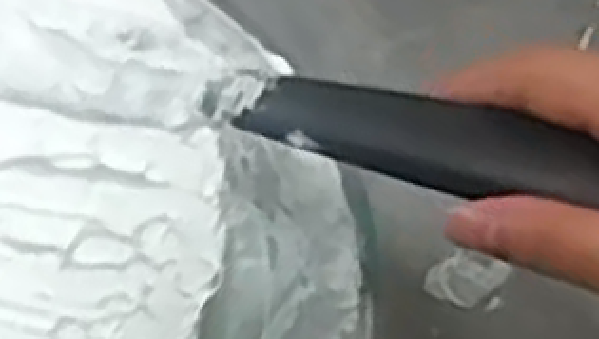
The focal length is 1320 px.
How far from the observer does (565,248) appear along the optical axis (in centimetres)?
33.4

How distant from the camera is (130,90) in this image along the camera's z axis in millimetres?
359

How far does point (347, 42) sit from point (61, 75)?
29.7 centimetres

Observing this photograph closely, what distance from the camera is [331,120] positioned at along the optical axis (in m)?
0.358

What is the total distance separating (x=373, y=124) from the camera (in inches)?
14.07

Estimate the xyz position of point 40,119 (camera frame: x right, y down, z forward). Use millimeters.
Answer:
(-71, -14, 359)

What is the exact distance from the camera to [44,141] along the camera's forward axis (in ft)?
1.172

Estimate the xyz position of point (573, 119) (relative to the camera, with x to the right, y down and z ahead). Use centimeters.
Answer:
(6.9, -1.3, 34.0)

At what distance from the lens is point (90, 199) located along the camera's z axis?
35.2cm

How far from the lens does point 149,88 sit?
359 mm

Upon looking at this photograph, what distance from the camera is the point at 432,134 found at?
357 millimetres

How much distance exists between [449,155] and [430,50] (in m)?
0.288

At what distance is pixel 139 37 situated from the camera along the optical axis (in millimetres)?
365

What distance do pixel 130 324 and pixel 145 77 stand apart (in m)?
0.068

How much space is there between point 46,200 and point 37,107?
2.7 centimetres

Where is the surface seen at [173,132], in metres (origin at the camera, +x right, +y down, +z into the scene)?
(-0.034, -0.010, 0.357)

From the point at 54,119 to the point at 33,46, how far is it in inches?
0.83
